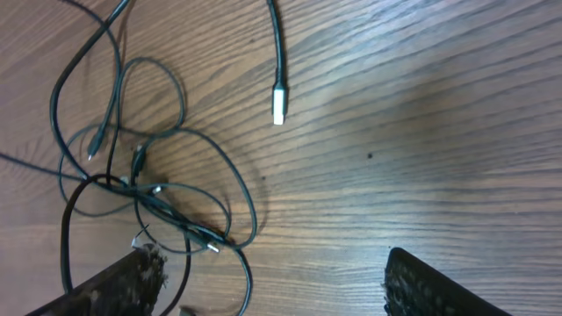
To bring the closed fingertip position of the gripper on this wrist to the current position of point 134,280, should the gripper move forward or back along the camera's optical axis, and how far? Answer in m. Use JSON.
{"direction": "back", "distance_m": 0.021}

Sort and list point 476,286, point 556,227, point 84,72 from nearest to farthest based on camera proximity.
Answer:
point 556,227 < point 476,286 < point 84,72

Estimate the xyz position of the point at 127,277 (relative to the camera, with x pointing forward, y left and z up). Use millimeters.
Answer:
(72, 38, -31)

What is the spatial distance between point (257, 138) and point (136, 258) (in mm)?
172

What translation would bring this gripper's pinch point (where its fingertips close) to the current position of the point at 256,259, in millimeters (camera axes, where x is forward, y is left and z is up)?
(192, 22, -69)

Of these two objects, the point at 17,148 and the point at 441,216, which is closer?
the point at 441,216

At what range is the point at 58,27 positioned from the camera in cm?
29.9

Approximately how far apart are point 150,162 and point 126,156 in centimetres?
3.7

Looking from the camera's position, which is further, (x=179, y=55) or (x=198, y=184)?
(x=198, y=184)

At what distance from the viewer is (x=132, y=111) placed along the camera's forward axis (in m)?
0.293

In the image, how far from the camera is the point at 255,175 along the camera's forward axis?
25.7 cm

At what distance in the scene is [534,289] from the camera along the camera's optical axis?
196 mm

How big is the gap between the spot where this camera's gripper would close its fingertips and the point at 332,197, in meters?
0.146

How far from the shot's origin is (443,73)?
178 mm

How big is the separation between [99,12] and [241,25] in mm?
157

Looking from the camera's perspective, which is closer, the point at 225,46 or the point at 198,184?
the point at 225,46

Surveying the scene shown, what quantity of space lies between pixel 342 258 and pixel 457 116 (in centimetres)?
14.5

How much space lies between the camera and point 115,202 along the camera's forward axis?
34.9 centimetres

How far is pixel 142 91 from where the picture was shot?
279 mm

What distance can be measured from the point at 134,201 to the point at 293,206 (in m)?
0.196

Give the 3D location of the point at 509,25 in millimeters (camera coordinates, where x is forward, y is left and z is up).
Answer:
(160, -131, 74)

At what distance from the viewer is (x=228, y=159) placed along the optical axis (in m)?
0.261

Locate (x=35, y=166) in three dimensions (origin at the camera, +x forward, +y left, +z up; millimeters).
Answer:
(397, 342, -14)

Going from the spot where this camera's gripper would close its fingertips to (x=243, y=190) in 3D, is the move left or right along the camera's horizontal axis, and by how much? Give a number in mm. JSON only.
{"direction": "left", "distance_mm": 32}

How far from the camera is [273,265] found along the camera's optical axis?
0.921ft

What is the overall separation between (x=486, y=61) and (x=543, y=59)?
2.6 centimetres

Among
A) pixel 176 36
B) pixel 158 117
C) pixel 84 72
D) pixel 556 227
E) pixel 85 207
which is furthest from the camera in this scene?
pixel 85 207
